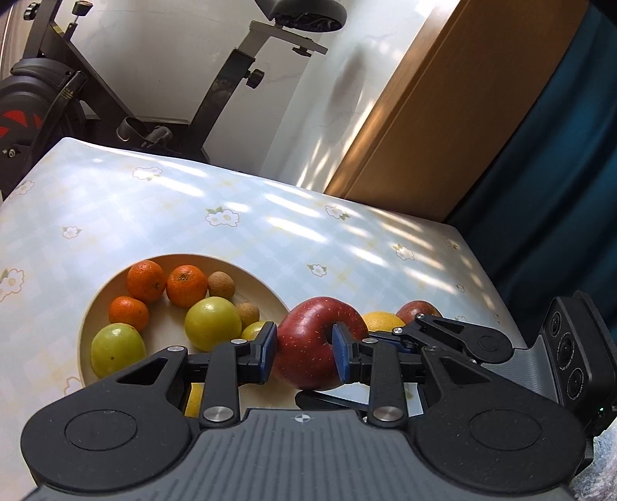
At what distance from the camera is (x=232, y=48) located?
0.743 metres

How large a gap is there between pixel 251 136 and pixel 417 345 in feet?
3.433

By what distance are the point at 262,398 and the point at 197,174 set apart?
12.91 inches

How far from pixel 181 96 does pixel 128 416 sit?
1068 mm

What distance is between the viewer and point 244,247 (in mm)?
340

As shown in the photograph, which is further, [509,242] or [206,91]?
[206,91]

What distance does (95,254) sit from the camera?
0.242 metres

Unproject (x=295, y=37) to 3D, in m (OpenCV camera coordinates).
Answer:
(-0.023, -0.544, 0.545)

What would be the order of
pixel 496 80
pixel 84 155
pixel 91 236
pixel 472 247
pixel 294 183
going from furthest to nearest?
1. pixel 294 183
2. pixel 472 247
3. pixel 496 80
4. pixel 84 155
5. pixel 91 236

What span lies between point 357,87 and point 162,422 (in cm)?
67.3

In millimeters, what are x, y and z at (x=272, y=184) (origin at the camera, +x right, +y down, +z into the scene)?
(-55, -123, 459)

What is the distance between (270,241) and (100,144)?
66.5 centimetres

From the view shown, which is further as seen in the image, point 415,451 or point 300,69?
point 300,69

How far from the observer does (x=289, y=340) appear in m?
0.149

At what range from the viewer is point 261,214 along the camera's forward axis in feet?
1.294

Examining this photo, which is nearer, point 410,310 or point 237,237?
point 410,310

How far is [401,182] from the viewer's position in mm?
562

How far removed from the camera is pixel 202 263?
0.880ft

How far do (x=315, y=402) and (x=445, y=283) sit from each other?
0.412 meters

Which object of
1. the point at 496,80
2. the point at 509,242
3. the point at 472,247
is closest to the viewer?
the point at 496,80

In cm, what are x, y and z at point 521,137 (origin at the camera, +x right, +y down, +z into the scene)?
(50.6, -28.6, 48.4)

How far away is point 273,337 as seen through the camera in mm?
129

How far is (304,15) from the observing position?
0.458 meters
